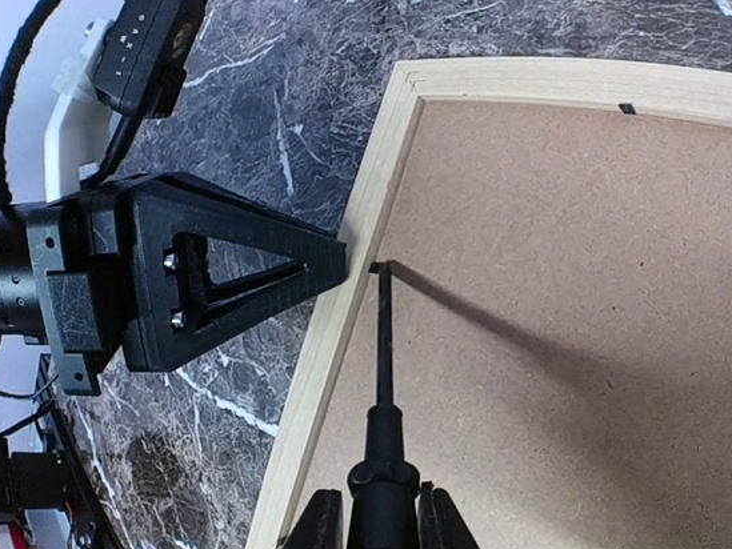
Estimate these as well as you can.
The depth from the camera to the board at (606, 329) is 5 in.
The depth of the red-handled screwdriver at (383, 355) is 5 in.
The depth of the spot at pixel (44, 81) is 16 in.
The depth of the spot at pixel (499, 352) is 6 in.
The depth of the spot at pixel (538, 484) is 5 in.
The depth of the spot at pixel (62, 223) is 4 in.
